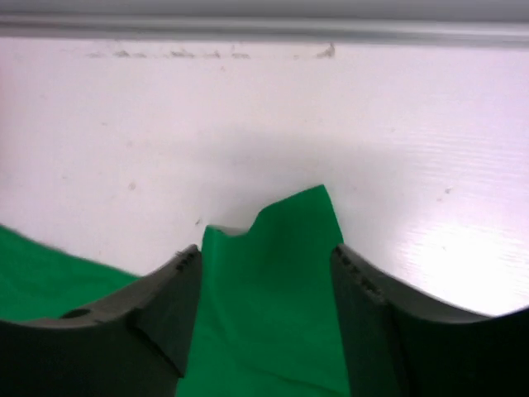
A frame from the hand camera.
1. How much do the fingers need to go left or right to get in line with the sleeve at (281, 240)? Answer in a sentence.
Measured sideways from the fingers, the position of the sleeve at (281, 240) is 14 mm right.
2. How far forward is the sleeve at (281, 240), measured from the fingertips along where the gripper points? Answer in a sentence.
The approach depth from the fingertips to the sleeve at (281, 240) is about 85 mm.
